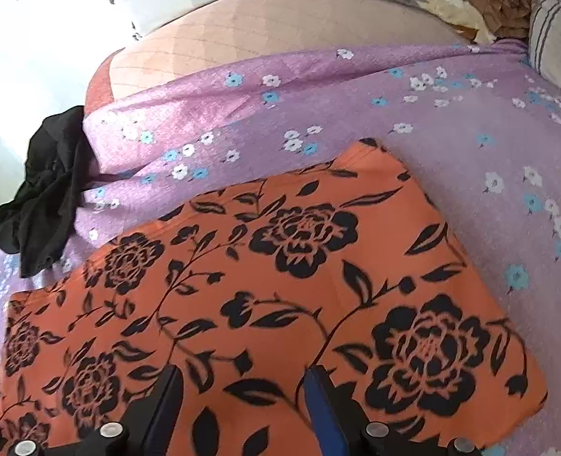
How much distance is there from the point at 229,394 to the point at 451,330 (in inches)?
4.99

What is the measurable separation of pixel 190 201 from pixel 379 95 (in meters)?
0.283

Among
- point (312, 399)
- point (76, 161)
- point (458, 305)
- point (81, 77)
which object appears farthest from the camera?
point (81, 77)

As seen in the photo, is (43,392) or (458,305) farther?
(43,392)

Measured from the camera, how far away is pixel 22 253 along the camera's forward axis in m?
0.372

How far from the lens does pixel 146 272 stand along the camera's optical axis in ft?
0.818

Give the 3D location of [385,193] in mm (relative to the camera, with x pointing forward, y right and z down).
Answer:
(214, 76, -27)

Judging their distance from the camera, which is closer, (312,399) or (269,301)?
(312,399)

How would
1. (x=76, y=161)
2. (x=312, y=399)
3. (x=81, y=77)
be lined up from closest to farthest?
(x=312, y=399)
(x=76, y=161)
(x=81, y=77)

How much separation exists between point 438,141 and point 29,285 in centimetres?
58.2

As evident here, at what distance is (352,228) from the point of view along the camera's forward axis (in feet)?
0.668

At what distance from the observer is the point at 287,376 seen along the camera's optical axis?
0.151 metres

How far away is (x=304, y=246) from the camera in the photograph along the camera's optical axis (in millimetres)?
207

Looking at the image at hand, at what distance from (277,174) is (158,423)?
240 millimetres

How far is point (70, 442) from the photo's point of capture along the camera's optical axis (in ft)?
0.477

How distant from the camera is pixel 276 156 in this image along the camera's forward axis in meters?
0.339

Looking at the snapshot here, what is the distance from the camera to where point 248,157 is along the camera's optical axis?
14.11 inches

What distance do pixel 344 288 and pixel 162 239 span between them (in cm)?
17.9

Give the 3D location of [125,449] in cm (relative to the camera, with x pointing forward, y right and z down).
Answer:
(5.6, -3.9, 5.6)

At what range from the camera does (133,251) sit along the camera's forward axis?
277 mm

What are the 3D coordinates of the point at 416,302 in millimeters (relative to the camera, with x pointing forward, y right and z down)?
(154, 76, 38)
